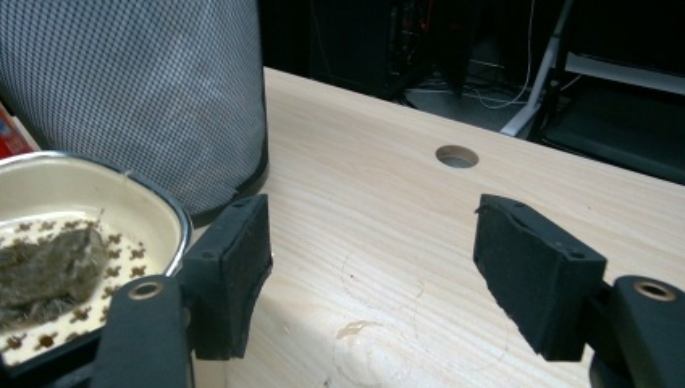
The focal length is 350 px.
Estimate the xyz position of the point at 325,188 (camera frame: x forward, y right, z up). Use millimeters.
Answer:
(368, -17, 5)

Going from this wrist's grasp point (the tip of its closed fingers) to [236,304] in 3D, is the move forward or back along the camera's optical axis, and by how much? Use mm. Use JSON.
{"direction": "back", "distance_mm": 38}

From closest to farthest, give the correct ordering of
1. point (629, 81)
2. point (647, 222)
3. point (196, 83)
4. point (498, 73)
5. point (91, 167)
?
1. point (91, 167)
2. point (196, 83)
3. point (647, 222)
4. point (629, 81)
5. point (498, 73)

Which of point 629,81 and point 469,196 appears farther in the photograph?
point 629,81

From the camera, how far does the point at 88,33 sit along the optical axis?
0.21 m

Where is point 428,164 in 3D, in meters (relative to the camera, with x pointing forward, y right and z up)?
(0.402, 0.099, 0.034)

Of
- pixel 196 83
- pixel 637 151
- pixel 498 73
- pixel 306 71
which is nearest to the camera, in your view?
pixel 196 83

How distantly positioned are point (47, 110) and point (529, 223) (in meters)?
0.30

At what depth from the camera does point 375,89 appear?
1882 millimetres

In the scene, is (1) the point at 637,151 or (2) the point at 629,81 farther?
(2) the point at 629,81

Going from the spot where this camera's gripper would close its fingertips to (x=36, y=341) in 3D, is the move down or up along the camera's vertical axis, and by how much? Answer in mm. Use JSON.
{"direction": "down", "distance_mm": 48}

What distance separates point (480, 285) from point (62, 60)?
1.073 feet

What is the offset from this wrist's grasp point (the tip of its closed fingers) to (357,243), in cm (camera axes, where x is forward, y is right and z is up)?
(19.6, 0.5, -3.7)

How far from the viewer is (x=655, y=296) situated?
61mm

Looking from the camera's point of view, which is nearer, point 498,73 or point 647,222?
point 647,222

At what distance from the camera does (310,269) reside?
0.29 m

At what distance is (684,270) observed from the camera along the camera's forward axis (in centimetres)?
28.6

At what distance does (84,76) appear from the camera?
22.4 centimetres

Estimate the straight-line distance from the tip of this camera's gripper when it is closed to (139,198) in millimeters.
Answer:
117

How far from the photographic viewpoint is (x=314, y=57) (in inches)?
73.91

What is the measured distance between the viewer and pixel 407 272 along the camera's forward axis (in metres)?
0.28

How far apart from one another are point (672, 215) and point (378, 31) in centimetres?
158.2

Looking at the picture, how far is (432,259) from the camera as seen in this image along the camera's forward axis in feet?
0.97

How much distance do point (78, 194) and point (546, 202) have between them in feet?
1.26

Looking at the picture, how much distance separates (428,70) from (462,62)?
1.810 ft

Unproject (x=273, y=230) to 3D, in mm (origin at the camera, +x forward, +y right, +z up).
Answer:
(321, -62, -34)

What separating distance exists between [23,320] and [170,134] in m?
0.17
